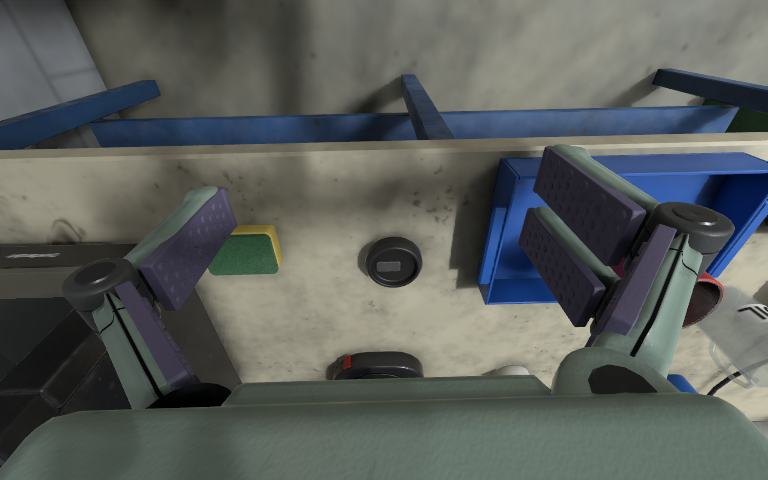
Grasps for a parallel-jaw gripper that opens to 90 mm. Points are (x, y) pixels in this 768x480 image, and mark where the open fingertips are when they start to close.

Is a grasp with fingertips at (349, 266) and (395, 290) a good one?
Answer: No

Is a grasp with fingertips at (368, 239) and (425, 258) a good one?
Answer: Yes

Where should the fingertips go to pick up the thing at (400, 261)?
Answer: [[362, 258], [424, 253]]

